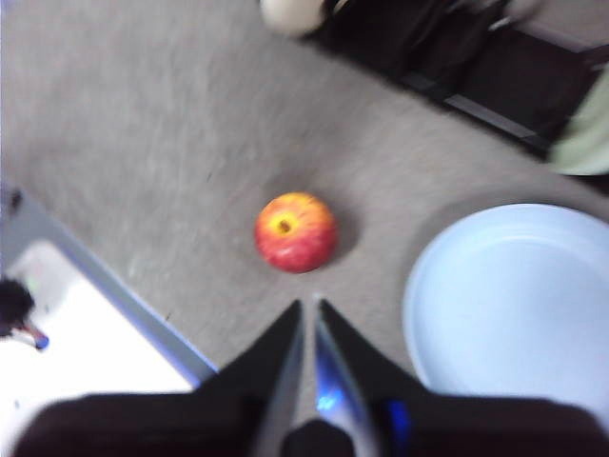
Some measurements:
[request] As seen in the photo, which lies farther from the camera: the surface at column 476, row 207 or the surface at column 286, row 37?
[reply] surface at column 286, row 37
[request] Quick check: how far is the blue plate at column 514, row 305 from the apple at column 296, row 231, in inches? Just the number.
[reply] 7.7
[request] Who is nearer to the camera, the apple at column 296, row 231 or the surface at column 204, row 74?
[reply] apple at column 296, row 231
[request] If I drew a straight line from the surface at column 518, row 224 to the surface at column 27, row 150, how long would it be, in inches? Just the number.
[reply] 23.1
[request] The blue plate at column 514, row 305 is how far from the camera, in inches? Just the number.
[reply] 14.3
